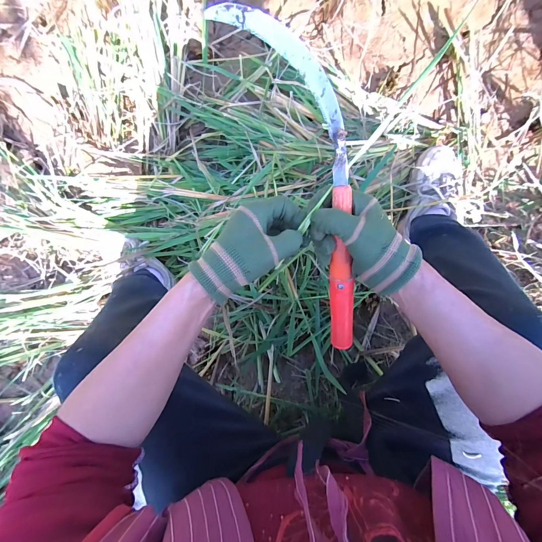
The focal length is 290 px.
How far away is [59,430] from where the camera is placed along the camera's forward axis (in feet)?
0.773

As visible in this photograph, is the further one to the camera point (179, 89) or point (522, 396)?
point (179, 89)

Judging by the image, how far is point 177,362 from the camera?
0.280m

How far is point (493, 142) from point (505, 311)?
21.82 inches

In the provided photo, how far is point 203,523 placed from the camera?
193 mm

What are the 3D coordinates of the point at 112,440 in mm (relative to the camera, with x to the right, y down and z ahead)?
(-135, 145, 247)

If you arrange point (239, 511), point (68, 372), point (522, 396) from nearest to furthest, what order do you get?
point (239, 511) → point (522, 396) → point (68, 372)

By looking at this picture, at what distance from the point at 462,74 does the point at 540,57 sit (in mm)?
237

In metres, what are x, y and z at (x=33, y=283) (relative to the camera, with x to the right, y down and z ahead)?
(-0.585, 0.032, 0.710)

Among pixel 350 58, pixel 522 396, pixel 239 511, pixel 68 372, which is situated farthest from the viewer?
pixel 350 58

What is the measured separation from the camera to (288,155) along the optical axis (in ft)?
2.112

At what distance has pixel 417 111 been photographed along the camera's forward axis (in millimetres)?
693

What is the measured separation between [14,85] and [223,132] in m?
0.602

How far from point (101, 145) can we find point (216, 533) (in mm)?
821

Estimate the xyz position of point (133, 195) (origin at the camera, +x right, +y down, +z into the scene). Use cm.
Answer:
(-31.3, -17.1, 65.9)

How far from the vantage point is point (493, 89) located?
2.234ft

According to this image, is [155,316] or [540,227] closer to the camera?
[155,316]

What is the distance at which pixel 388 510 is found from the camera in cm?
19.2

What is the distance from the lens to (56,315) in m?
0.658

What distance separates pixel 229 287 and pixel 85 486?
180 mm

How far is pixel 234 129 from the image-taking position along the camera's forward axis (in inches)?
25.69

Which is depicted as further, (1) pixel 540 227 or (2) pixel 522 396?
(1) pixel 540 227

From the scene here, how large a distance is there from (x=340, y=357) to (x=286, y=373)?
119mm
